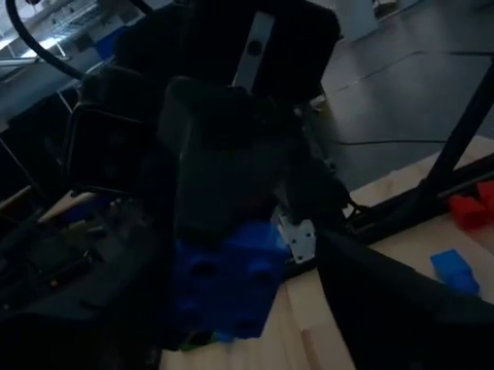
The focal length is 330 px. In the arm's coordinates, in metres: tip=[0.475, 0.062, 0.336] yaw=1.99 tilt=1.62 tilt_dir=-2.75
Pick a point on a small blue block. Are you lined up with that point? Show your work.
Small blue block: at (450, 265)
Spot straight below the gripper: (251, 245)
Offset right in the picture ~ 0.164 m
Offset up in the picture ~ 0.271 m (as if seen from straight overhead; perspective puts the point's pixel below the landing spot)
Picture right, in the arm's axes = (cos(yaw), sin(yaw)) = (cos(1.99), sin(1.99)) = (-0.407, 0.913)
Picture up, in the arm's axes = (-sin(yaw), cos(yaw)) = (-0.913, -0.407)
Move = offset right * picture right + offset up * picture up = 0.164 * (-0.407, 0.913) + 0.271 * (-0.913, -0.407) = (-0.314, 0.039) m
New position = tip + move = (0.475, 0.062) + (-0.314, 0.039) = (0.161, 0.101) m
Length of the move = sqrt((-0.314)**2 + 0.039**2) = 0.316 m
Lined up (within 0.02 m)? 0.316 >= 0.02, so no
